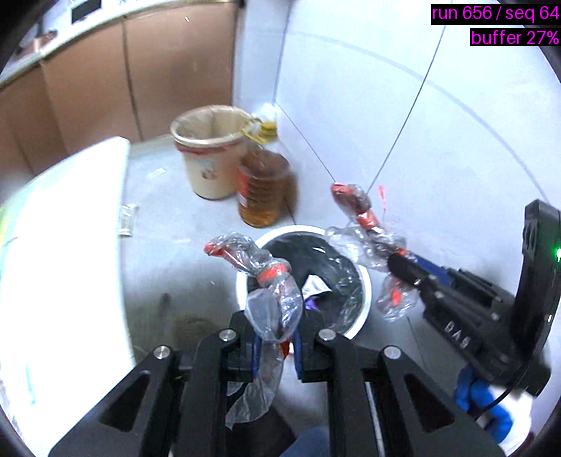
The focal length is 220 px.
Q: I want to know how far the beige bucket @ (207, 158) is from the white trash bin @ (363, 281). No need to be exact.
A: About 54 centimetres.
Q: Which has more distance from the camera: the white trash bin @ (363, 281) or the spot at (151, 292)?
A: The spot at (151, 292).
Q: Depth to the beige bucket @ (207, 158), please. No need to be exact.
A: About 60 centimetres.
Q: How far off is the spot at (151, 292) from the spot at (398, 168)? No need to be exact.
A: About 69 centimetres.
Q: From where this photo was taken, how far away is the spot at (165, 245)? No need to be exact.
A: About 66 centimetres.
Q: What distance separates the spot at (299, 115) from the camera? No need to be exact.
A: About 57 centimetres.
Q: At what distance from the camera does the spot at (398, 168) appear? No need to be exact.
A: About 29 centimetres.
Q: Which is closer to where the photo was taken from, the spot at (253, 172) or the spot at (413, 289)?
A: The spot at (413, 289).
